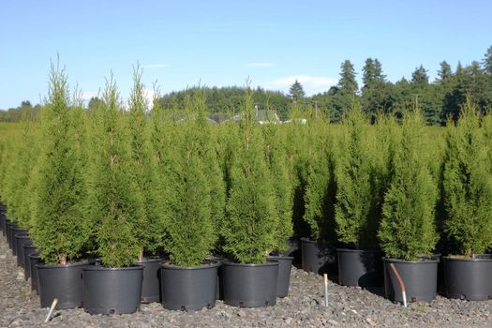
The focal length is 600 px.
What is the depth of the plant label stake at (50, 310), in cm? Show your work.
Edges: (57, 298), (45, 322)
Real span: about 29.9 cm
Span in pixels = sqrt((57 - 45)^2 + (322 - 298)^2) = 27 px
Depth = focal length * real span / span in pixels = 600 * 29.9 / 27 = 664.4 cm
